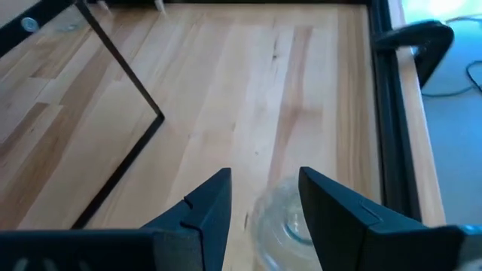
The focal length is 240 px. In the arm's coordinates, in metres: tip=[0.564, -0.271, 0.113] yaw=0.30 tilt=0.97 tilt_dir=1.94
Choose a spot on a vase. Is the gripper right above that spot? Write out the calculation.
Vase: at (282, 221)
Where the gripper would land: (271, 233)
Error right in the image ≈ 0.010 m
Error up in the image ≈ 0.008 m
Image right, in the arm's axes = (cos(yaw), sin(yaw)) = (cos(0.30), sin(0.30)) = (0.955, 0.296)
Image up, in the arm's axes = (-sin(yaw), cos(yaw)) = (-0.296, 0.955)
Move = error right × image right + error up × image up = 0.010 × (0.955, 0.296) + 0.008 × (-0.296, 0.955) = (0.007, 0.011) m
Target = tip + move = (0.564, -0.271) + (0.007, 0.011) = (0.571, -0.260) m
Distance to move = √(0.007² + 0.011²) = 0.013 m
Lined up (within 0.02 m)? 0.013 < 0.02, so yes
